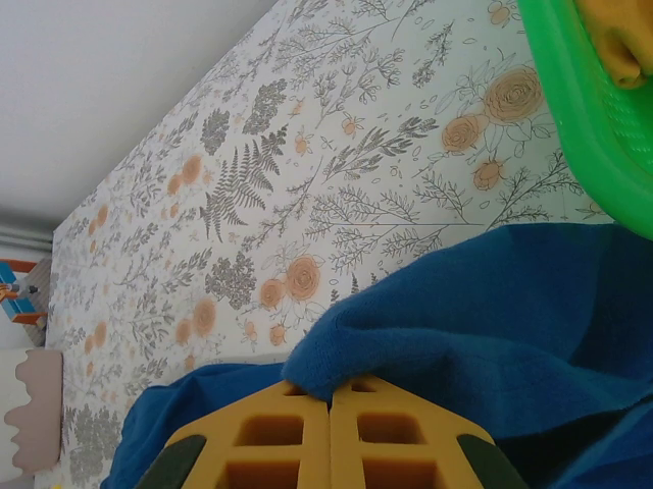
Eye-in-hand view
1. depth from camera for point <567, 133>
Around 0.152m.
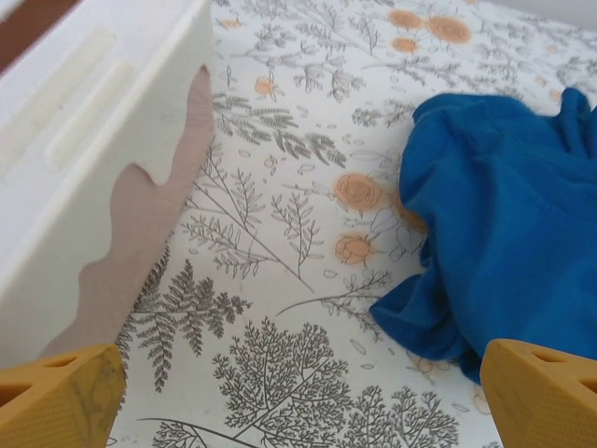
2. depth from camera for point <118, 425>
Around 0.149m.
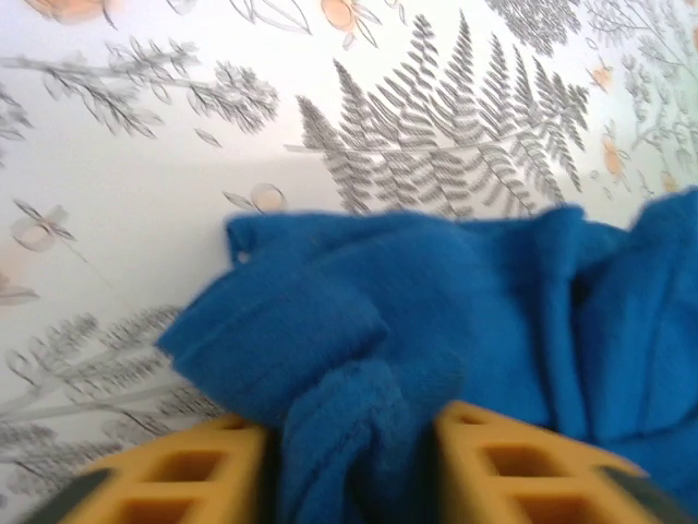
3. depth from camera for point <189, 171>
Around 0.104m.
